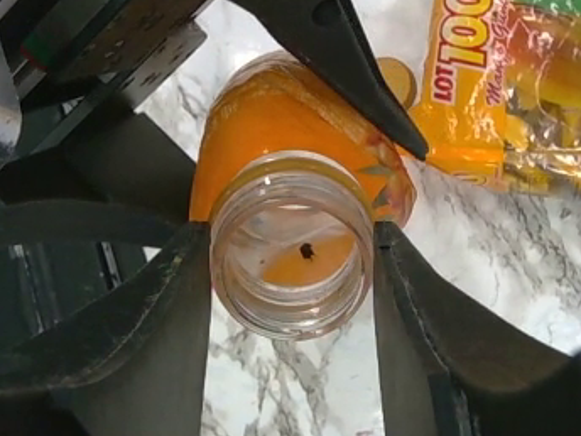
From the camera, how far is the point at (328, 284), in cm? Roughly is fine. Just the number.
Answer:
16
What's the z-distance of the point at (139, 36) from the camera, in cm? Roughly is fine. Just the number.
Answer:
16
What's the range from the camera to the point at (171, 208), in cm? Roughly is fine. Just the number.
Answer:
20
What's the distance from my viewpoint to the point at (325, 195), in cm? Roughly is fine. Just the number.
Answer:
15
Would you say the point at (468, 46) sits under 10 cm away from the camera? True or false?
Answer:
false
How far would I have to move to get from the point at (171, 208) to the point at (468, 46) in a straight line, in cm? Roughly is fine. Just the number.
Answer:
21
